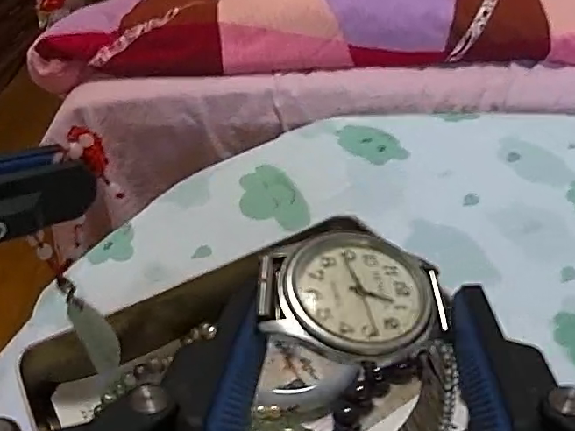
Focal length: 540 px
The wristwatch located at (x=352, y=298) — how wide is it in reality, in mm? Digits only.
41
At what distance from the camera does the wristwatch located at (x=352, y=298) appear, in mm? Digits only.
113
